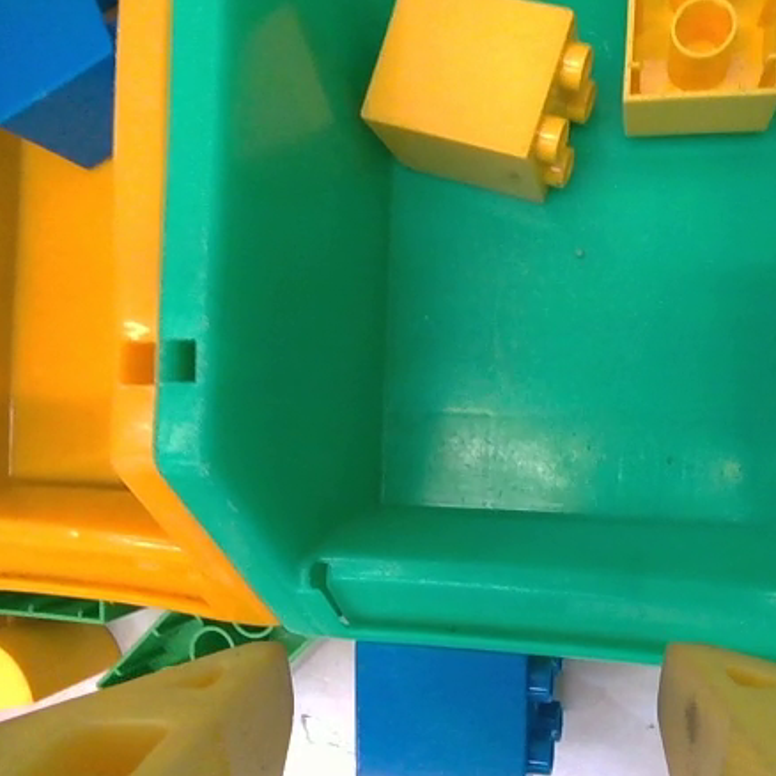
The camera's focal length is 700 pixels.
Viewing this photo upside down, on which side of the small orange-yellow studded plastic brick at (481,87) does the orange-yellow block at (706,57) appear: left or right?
left
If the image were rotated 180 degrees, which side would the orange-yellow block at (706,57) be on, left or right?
left
